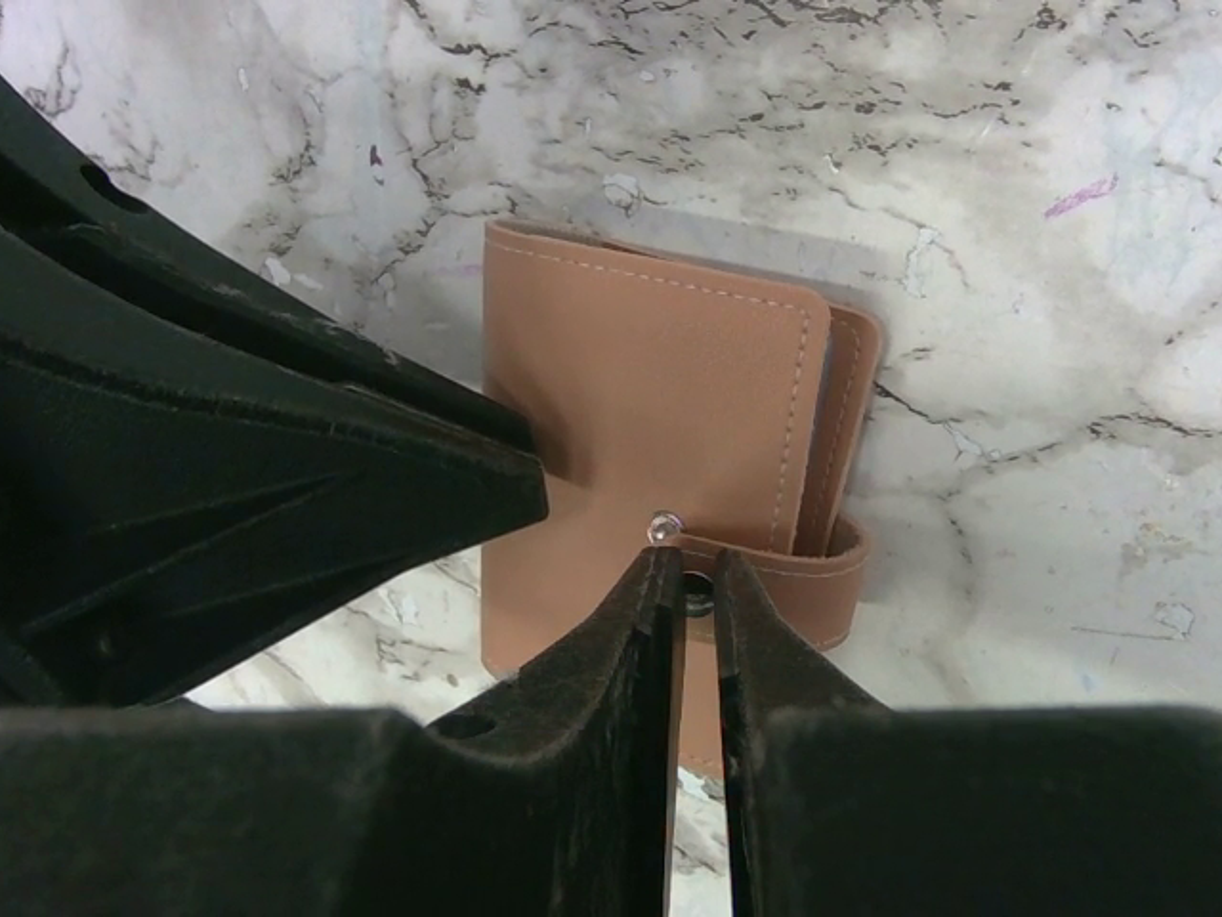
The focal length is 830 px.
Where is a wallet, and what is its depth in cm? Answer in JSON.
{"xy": [678, 367], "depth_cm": 14.9}
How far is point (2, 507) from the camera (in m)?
0.109
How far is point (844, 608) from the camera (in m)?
0.159
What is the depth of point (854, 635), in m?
0.177
